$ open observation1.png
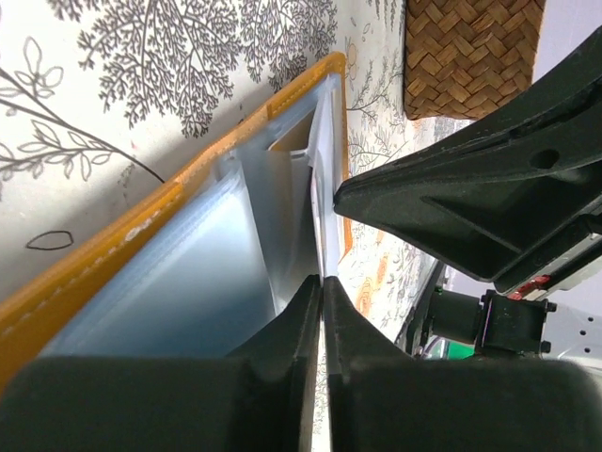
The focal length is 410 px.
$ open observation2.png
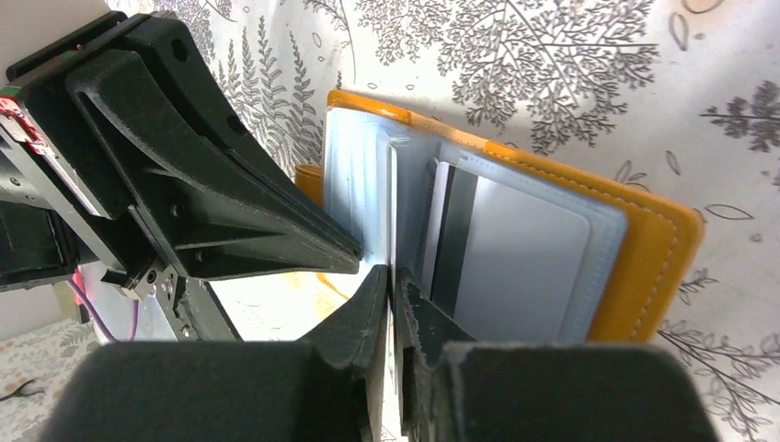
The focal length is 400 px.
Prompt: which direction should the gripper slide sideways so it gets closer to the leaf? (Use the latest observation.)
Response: right

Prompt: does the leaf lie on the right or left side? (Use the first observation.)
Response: left

